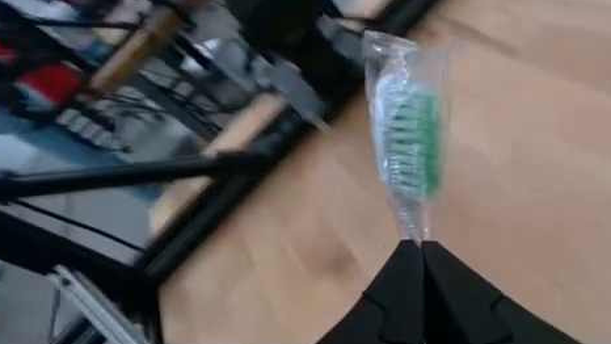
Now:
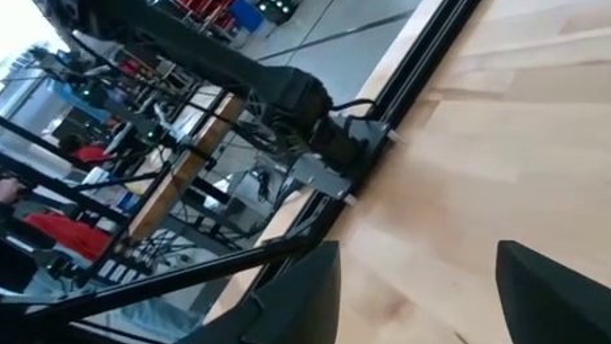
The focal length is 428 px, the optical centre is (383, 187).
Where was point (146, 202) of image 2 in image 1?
[114, 56]
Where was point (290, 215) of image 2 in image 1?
[255, 123]
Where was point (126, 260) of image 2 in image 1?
[89, 112]
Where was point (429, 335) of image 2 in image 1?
hidden
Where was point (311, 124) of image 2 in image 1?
[287, 33]
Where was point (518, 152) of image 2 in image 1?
[516, 129]
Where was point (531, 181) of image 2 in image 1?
[520, 170]
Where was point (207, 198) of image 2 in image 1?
[187, 60]
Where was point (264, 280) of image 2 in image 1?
[213, 189]
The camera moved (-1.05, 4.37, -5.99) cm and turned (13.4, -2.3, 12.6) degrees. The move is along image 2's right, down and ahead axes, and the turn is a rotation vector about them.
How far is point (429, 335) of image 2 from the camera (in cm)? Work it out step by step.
Match in image 1: hidden, so can't triangulate
Depth by eye ~ 36.8 cm
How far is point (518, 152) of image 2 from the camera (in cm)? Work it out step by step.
Match in image 1: (516, 129)
Lens distortion: small
With the camera's turn undone = (516, 129) rotated by (-13.4, 2.3, -12.6) degrees = (528, 199)
Disparity in y = 199 - 152 = 47 px
Pixels from centre = 199 - 187 = 12 px
Depth = (focal length * move down - pixels from centre * move ahead) / disparity = (428 * 4.37 - 12 * (-5.99)) / 47 = (1870.36 - (-71.88)) / 47 = 1942.24 / 47 = 41.3 cm
